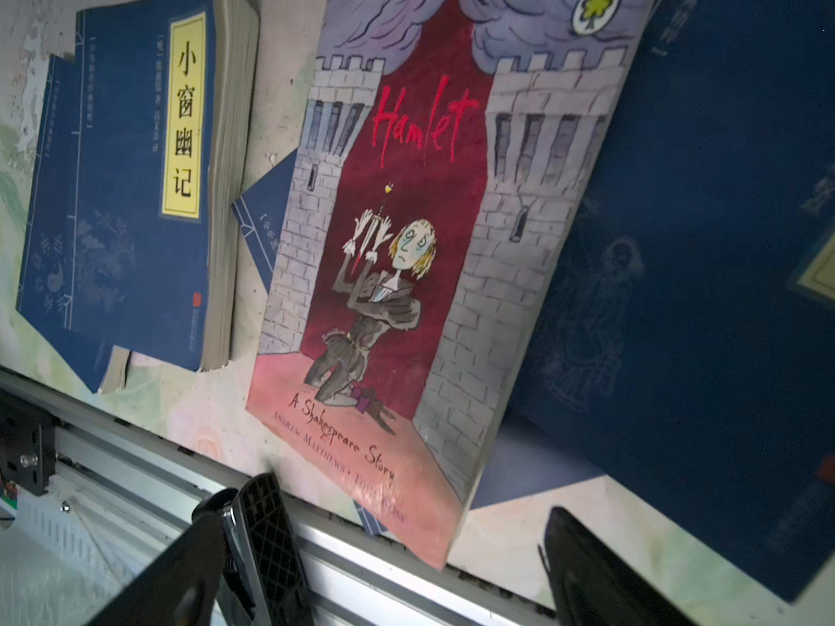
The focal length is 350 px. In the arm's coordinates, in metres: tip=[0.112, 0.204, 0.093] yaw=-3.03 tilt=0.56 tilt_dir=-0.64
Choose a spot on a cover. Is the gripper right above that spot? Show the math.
Cover: pixel (465, 94)
Where the gripper would land: (425, 454)
Error right in the picture ≈ 0.011 m
Error up in the picture ≈ 0.127 m
Picture right, in the arm's axes = (cos(yaw), sin(yaw)) = (cos(-3.03), sin(-3.03)) = (-0.994, -0.111)
Picture up, in the arm's axes = (-sin(yaw), cos(yaw)) = (0.111, -0.994)
Move = error right × picture right + error up × picture up = 0.011 × (-0.994, -0.111) + 0.127 × (0.111, -0.994) = (0.003, -0.127) m
New position = tip + move = (0.112, 0.204) + (0.003, -0.127) = (0.115, 0.077) m
Distance to move = √(0.003² + (-0.127)²) = 0.127 m
Lined up (within 0.02 m)? 0.127 ≥ 0.02, so no
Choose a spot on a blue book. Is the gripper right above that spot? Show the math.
Blue book: pixel (694, 372)
Where the gripper would land: (425, 454)
Error right in the picture ≈ 0.085 m
Error up in the picture ≈ 0.035 m
Picture right, in the arm's axes = (cos(yaw), sin(yaw)) = (cos(-3.03), sin(-3.03)) = (-0.994, -0.111)
Picture up, in the arm's axes = (-sin(yaw), cos(yaw)) = (0.111, -0.994)
Move = error right × picture right + error up × picture up = 0.085 × (-0.994, -0.111) + 0.035 × (0.111, -0.994) = (-0.081, -0.044) m
New position = tip + move = (0.112, 0.204) + (-0.081, -0.044) = (0.031, 0.160) m
Distance to move = √((-0.081)² + (-0.044)²) = 0.092 m
Lined up (within 0.02 m)? 0.092 ≥ 0.02, so no
